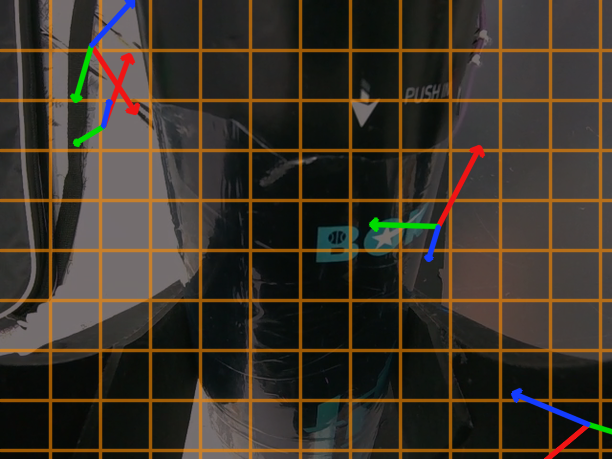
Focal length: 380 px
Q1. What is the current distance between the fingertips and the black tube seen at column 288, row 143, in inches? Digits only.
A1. 3.7

